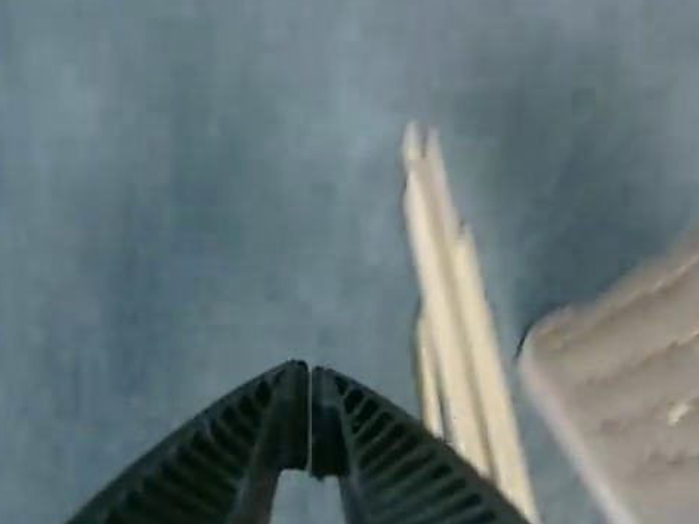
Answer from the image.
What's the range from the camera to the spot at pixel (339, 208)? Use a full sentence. In camera coordinates, the spot at pixel (339, 208) has a depth of 29.2 centimetres.
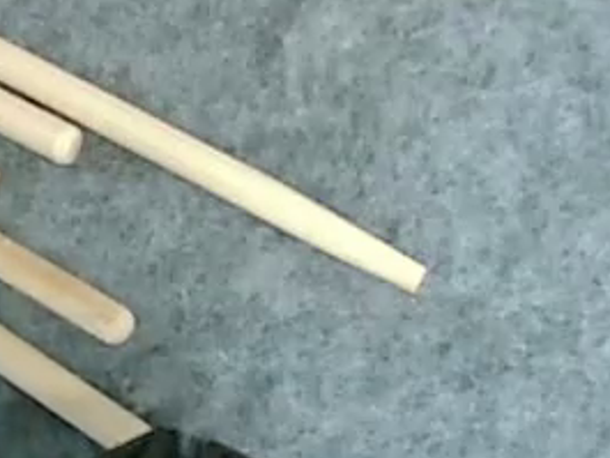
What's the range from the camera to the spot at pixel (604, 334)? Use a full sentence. In camera coordinates, the spot at pixel (604, 334) has a depth of 13.7 centimetres.
